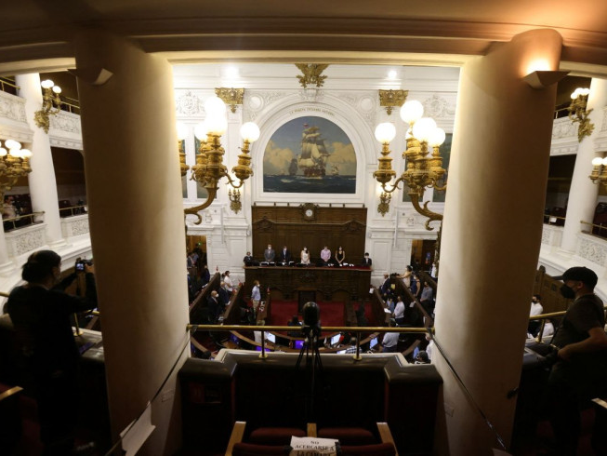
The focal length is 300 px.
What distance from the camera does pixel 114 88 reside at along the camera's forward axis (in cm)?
197

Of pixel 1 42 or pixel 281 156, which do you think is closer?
pixel 1 42

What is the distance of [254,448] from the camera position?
183cm

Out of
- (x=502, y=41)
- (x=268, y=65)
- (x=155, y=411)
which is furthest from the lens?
(x=268, y=65)

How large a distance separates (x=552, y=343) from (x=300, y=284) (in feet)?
29.8

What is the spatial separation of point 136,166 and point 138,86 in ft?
1.79

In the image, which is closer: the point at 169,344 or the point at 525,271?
the point at 525,271

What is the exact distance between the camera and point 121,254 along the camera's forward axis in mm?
2107

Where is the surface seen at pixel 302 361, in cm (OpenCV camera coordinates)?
(-1, 132, 298)

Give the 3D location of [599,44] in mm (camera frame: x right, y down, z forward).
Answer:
(1940, -1204, 1935)

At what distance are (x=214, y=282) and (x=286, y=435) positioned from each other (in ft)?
25.0

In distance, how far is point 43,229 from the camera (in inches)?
331

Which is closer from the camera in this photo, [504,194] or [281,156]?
[504,194]

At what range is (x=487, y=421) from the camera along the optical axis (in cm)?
210

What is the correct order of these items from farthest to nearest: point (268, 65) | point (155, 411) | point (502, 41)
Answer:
1. point (268, 65)
2. point (155, 411)
3. point (502, 41)

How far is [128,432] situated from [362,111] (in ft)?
37.7

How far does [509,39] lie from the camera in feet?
6.34

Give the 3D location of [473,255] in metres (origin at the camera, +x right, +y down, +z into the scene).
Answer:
(1.25, 0.20, 2.19)

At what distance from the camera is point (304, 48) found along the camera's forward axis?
6.88 ft

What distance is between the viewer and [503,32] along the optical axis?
1918 millimetres

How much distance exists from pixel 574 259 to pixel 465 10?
925cm

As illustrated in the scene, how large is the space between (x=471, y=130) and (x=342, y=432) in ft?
7.83

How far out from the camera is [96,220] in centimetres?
208
